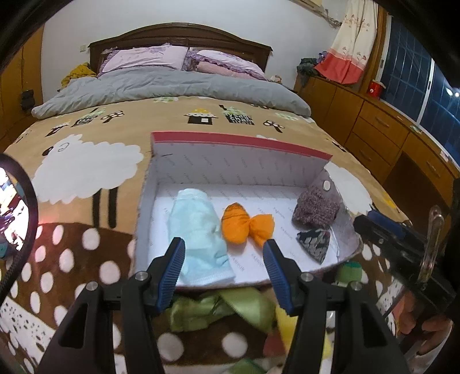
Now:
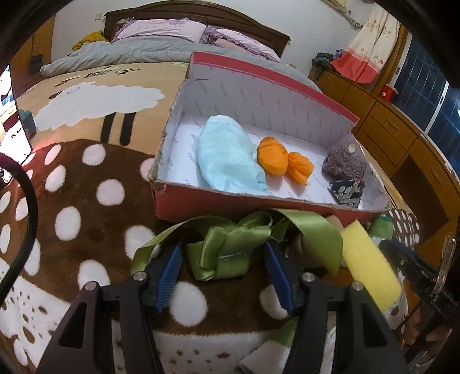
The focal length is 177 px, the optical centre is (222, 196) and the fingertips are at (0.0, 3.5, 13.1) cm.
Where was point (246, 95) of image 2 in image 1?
[210, 160]
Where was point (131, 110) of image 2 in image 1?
[114, 184]
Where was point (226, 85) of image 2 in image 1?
[190, 156]
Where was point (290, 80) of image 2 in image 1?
[251, 139]
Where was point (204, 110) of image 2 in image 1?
[176, 179]
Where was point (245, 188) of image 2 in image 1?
[204, 269]
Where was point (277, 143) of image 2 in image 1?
[238, 213]
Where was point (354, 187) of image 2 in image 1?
[319, 238]
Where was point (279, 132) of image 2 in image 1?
[250, 185]
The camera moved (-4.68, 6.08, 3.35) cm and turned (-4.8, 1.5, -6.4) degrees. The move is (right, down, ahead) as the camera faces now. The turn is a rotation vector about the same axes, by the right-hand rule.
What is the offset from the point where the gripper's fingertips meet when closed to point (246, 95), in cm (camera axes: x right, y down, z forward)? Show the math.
In image 1: (210, 160)
Lens distortion: too large to triangulate
Depth by eye ≈ 20.0 cm
Right of the camera ≈ 3.2 cm
Down from the camera ≈ -13.2 cm
Offset = (right, down, depth) - fingertips = (3.2, -13.2, 20.0) - (0.0, 3.5, 13.1) = (3.2, -16.7, 6.9) cm
Between the fingers? no
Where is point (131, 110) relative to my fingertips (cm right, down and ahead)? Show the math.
In image 1: (114, 184)
Lens distortion: too large to triangulate
Depth by eye ≈ 20.5 cm
Right of the camera ≈ -12.9 cm
Down from the camera ≈ -12.3 cm
Offset = (right, down, depth) - fingertips = (-12.9, -12.3, 20.5) - (0.0, 3.5, 13.1) = (-12.9, -15.8, 7.4) cm
Between the fingers? no
